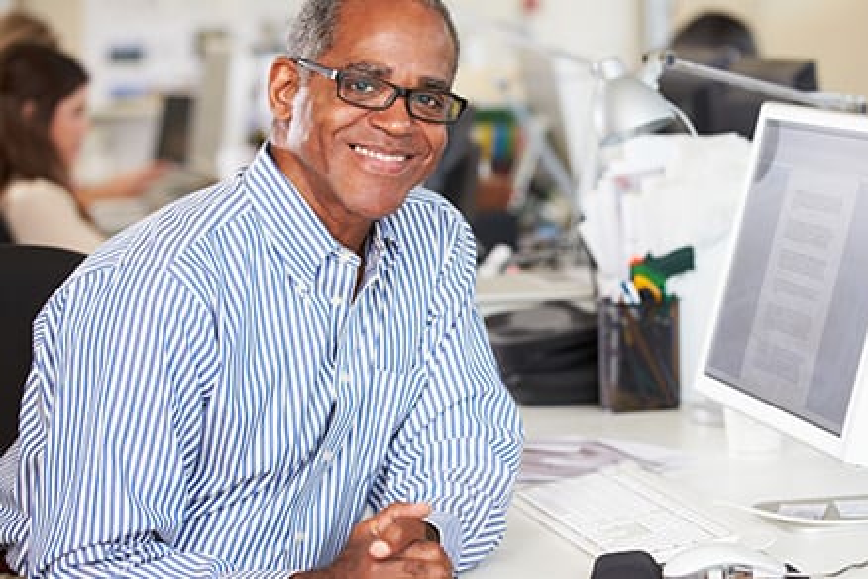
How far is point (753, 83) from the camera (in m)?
2.664
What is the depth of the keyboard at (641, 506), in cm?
218.5
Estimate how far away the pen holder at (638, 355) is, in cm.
269.4
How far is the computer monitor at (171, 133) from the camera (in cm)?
665.8
